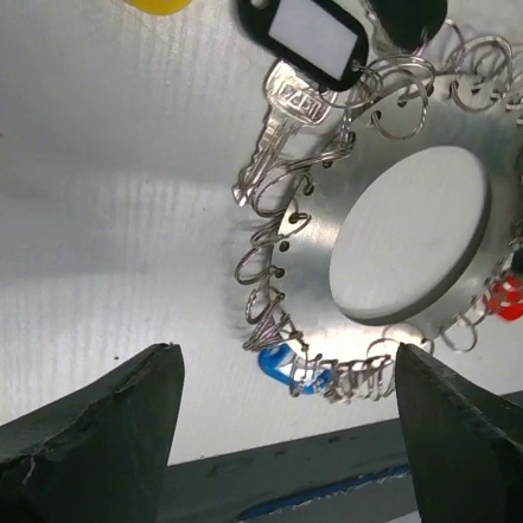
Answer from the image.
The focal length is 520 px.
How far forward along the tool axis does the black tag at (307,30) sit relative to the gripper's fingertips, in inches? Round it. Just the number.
3
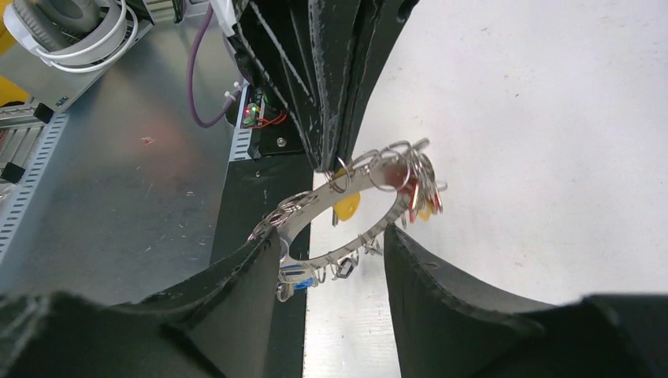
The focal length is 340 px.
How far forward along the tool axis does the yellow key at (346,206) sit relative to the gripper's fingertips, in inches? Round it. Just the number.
1
